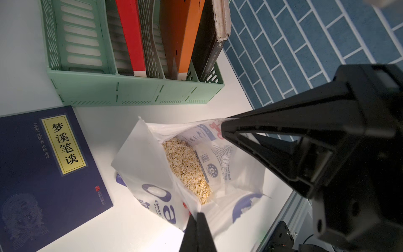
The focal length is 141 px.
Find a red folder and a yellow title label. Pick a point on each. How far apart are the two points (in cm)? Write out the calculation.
Red folder: pixel (131, 37), depth: about 18.1 cm
Yellow title label: pixel (64, 144), depth: about 23.3 cm
Difference in the image plane: about 18.9 cm
Depth difference = 23.3 - 18.1 = 5.2 cm
Straight-line distance = sqrt(difference in the image plane^2 + depth difference^2) = sqrt(18.9^2 + 5.2^2) = 19.6 cm
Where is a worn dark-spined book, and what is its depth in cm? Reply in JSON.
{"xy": [206, 54], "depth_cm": 24.9}
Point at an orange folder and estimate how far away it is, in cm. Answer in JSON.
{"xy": [181, 37], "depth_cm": 22.9}
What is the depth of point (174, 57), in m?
0.286
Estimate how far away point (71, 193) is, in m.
0.221
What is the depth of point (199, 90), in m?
0.335
